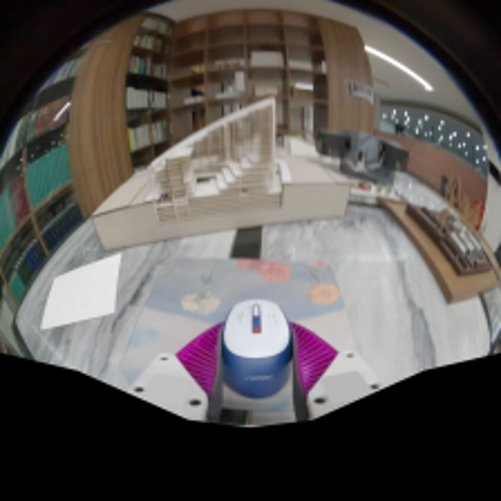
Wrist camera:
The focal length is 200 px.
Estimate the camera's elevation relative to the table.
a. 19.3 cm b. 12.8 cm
a

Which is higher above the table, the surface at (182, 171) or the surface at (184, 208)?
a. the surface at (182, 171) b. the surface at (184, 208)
a

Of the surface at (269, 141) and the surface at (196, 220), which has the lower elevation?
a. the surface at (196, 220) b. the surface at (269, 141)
a

